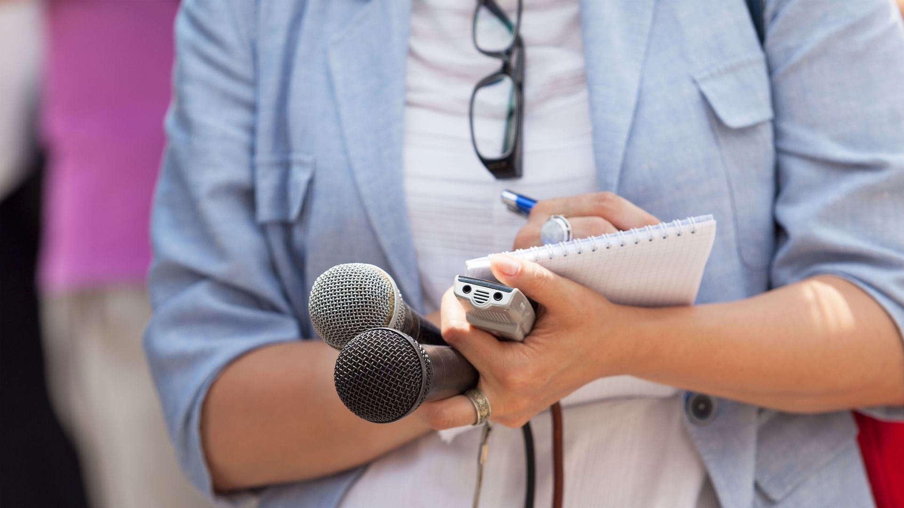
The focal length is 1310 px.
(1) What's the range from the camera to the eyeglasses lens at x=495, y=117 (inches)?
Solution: Maybe 35.7 in.
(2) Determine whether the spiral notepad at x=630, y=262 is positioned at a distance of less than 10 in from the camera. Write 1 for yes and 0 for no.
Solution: 0
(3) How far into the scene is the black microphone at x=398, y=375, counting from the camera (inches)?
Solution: About 24.6 in from the camera.
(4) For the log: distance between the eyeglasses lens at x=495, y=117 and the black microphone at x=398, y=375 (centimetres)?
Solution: 32.5 cm or so.
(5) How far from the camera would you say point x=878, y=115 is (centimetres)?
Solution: I'd say 84.3 cm.
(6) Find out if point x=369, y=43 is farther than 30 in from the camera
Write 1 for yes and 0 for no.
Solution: 1
